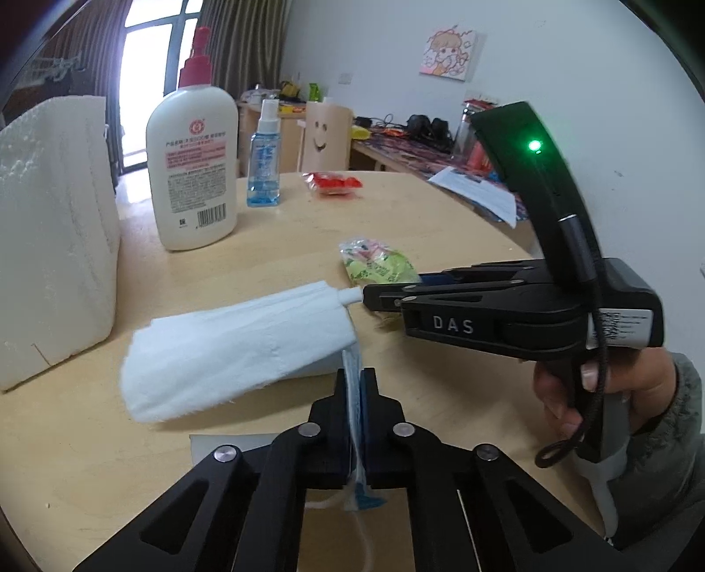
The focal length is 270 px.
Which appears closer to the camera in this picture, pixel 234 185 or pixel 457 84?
pixel 234 185

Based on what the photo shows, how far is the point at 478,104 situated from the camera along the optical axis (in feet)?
2.446

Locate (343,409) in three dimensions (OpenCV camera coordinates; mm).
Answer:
(-4, 37, 93)

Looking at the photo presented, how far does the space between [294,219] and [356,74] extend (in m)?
1.788

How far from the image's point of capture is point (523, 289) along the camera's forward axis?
99 mm

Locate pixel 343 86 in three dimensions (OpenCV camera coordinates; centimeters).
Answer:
(-8.5, -158.2, 146.9)

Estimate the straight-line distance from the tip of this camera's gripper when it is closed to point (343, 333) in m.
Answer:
0.023

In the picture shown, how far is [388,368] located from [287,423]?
7.2cm

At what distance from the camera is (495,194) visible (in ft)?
1.907

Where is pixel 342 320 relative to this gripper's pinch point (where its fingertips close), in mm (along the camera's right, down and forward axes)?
(-6, -28, 6)

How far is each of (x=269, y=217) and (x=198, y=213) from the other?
0.092 meters

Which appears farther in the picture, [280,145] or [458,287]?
[280,145]

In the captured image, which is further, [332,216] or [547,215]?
[332,216]

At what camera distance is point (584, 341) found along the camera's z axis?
7.1 cm

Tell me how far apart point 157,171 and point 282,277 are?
14.0 centimetres

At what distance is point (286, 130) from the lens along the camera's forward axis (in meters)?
1.223

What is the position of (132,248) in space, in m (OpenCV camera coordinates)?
(-0.222, -0.058, 0.199)

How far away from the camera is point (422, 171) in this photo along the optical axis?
1.812 feet

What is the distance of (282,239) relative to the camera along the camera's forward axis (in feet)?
0.813

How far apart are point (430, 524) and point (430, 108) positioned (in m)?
1.441

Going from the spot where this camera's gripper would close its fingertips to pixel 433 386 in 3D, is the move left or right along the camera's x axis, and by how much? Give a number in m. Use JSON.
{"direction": "right", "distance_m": 0.051}

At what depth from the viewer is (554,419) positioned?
4.52 inches

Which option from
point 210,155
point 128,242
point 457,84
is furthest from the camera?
point 457,84

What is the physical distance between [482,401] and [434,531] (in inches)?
5.48

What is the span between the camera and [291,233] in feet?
0.844

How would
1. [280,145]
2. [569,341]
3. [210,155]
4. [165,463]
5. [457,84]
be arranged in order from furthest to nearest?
[457,84] → [280,145] → [210,155] → [165,463] → [569,341]

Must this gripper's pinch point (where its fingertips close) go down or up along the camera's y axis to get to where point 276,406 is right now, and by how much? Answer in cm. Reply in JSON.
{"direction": "down", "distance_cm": 1.9}
